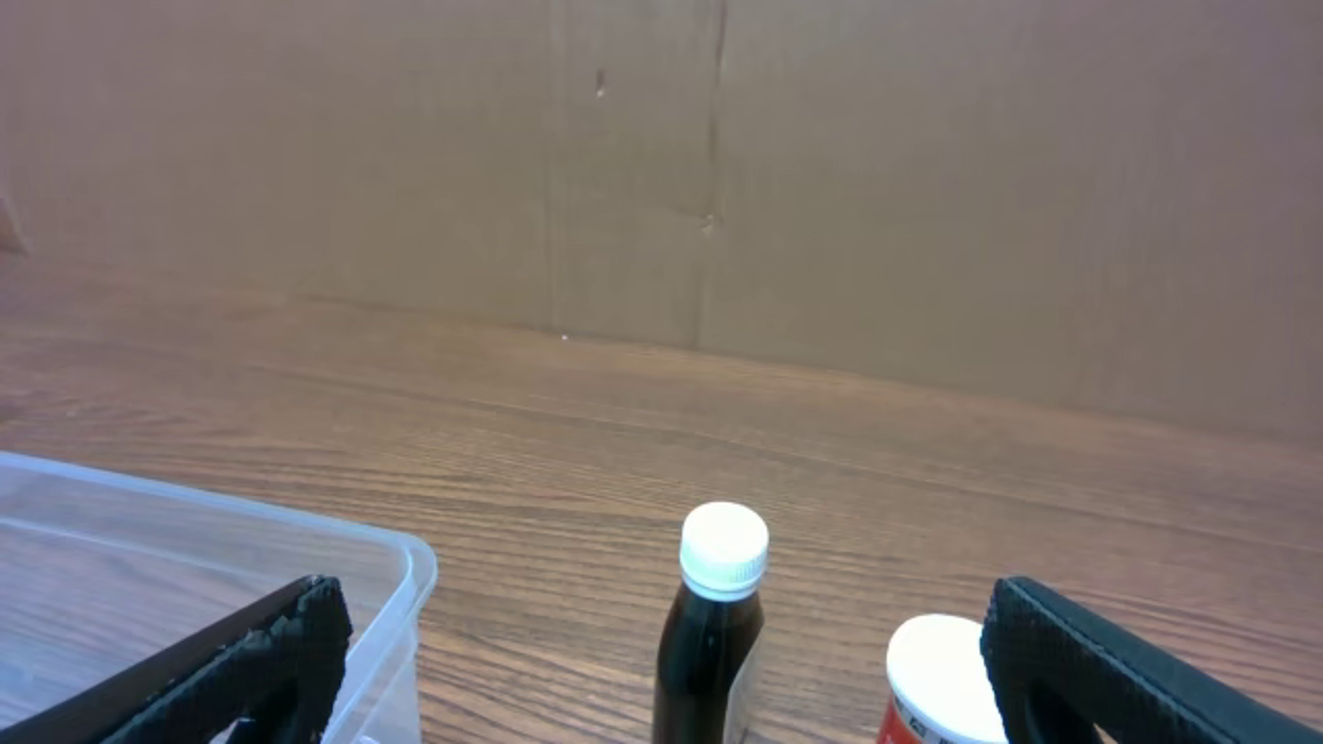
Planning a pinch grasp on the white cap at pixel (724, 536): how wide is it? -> 2.2 cm.
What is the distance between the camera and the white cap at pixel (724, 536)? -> 17.6 cm.
